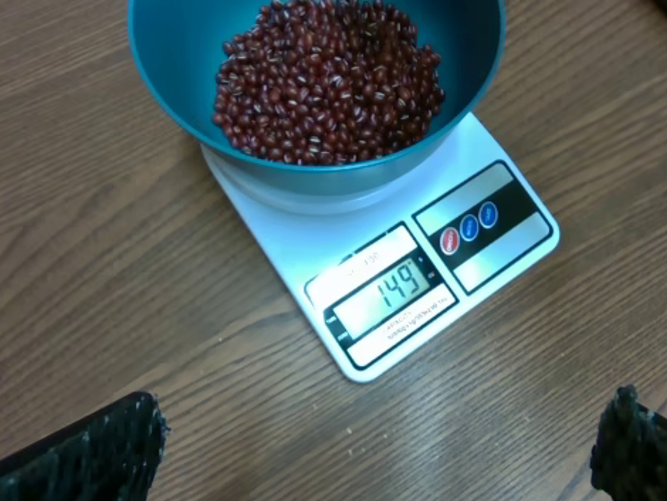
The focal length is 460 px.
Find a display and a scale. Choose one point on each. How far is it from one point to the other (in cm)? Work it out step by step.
Display: pixel (390, 291), depth ≈ 25.3 cm
Scale: pixel (390, 256), depth ≈ 25.7 cm
Gap in the image plane ≈ 1.9 cm
Depth gap = 25.7 - 25.3 = 0.4 cm
Distance = √(gap in the image plane² + depth gap²) = √(1.9² + 0.4²) = 1.9 cm
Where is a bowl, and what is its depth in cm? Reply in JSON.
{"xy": [179, 30], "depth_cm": 22.6}
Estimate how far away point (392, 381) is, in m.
0.257
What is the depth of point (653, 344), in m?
0.272
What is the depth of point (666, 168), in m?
0.308
